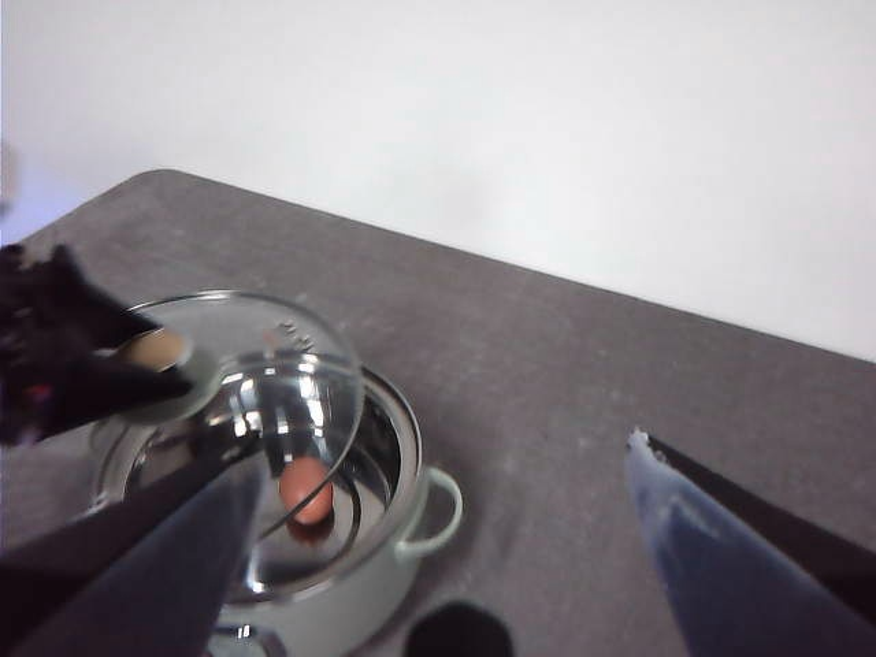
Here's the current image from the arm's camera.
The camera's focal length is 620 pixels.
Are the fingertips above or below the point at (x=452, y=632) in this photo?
In the photo, the fingertips are above the point at (x=452, y=632).
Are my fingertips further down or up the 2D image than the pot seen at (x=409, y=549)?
In the 2D image, the fingertips appear further up.
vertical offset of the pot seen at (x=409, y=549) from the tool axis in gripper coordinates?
You'd move 23.2 cm down.
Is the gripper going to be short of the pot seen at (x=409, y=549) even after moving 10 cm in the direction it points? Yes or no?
yes
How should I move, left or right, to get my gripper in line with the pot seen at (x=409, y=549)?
It's left for the pot seen at (x=409, y=549).
